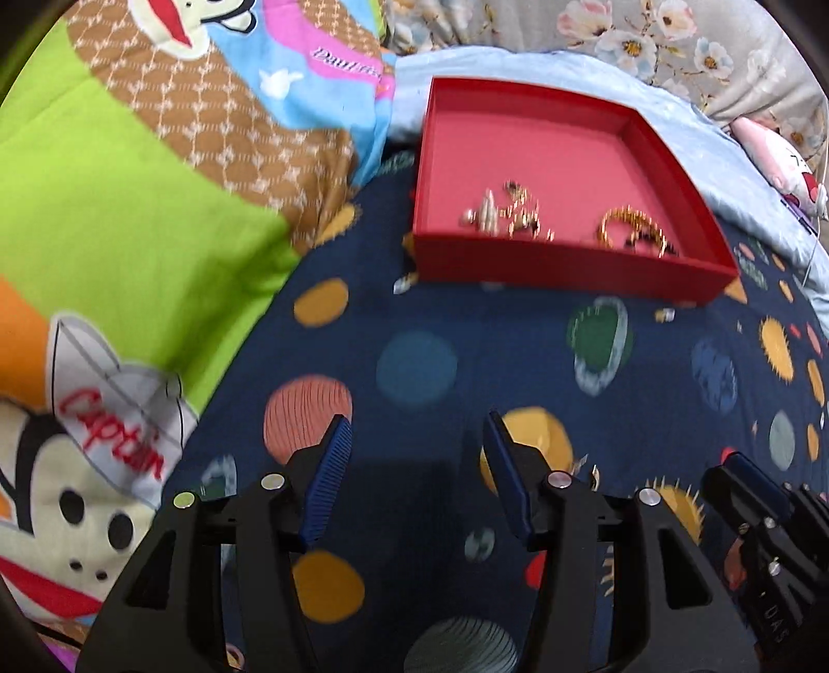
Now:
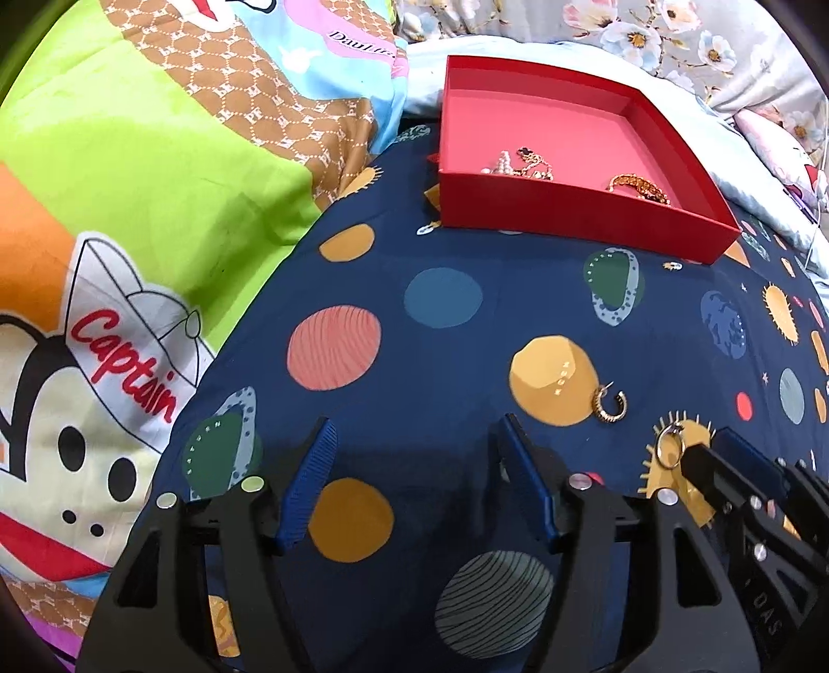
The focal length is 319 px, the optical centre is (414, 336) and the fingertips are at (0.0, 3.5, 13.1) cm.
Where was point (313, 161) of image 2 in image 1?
[287, 207]
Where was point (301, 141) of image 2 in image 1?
[276, 182]
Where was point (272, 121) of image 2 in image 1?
[246, 161]
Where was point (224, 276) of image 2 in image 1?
[200, 339]
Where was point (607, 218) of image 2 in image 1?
[595, 270]
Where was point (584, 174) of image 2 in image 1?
[575, 209]
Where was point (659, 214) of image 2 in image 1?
[652, 265]
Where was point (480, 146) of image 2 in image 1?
[465, 181]
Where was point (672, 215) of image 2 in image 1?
[666, 265]
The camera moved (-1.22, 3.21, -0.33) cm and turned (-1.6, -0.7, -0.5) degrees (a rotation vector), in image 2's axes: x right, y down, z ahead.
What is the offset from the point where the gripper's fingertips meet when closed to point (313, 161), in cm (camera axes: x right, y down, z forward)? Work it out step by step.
In image 1: (287, 207)
Lens distortion: too large to triangulate
Depth ≈ 21.1 cm
Right of the camera ≈ -7.8 cm
Down from the camera ≈ -13.5 cm
From the fingertips = (right, down, depth) - fingertips = (-7.8, -13.5, 21.1) - (0.0, 3.5, 13.1) = (-7.8, -17.0, 8.0) cm
Between the fingers? no
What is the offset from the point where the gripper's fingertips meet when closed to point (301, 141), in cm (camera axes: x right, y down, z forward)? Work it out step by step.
In image 1: (276, 182)
Lens distortion: too large to triangulate
Depth ≈ 21.5 cm
Right of the camera ≈ -9.3 cm
Down from the camera ≈ -16.1 cm
From the fingertips = (right, down, depth) - fingertips = (-9.3, -16.1, 21.5) - (0.0, 3.5, 13.1) = (-9.3, -19.6, 8.4) cm
Between the fingers? no
